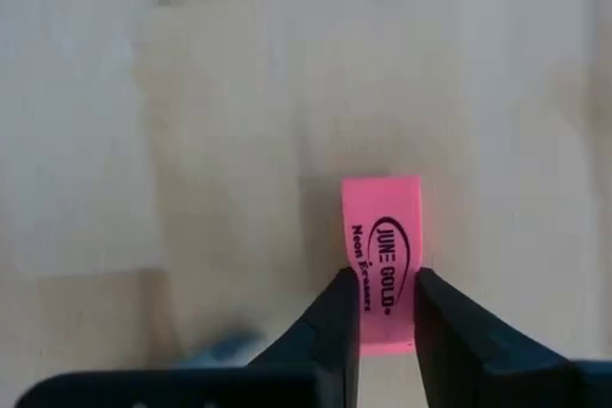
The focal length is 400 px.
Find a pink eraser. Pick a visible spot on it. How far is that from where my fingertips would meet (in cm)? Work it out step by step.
Where the fingertips would meet: pixel (389, 286), depth ≈ 10.9 cm
Pink eraser: pixel (383, 261), depth ≈ 10.1 cm
Ahead = object depth − fingertip depth = 10.1 − 10.9 = -0.8 cm
Right of the fingertips ≈ -0.3 cm
Down from the fingertips ≈ -0.8 cm
Straight-line distance = √(ahead² + right² + down²) = √((-0.8)² + (-0.3)² + (-0.8)²) = 1.2 cm
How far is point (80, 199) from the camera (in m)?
0.10
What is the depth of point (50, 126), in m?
0.10
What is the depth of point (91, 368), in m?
0.11
